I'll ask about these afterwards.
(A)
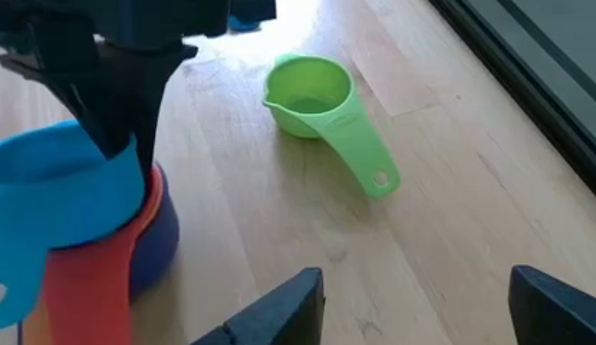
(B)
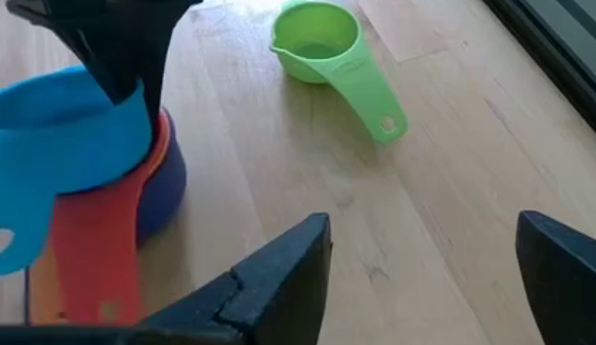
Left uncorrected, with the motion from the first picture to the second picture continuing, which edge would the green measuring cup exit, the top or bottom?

Top.

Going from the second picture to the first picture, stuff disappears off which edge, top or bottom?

Bottom.

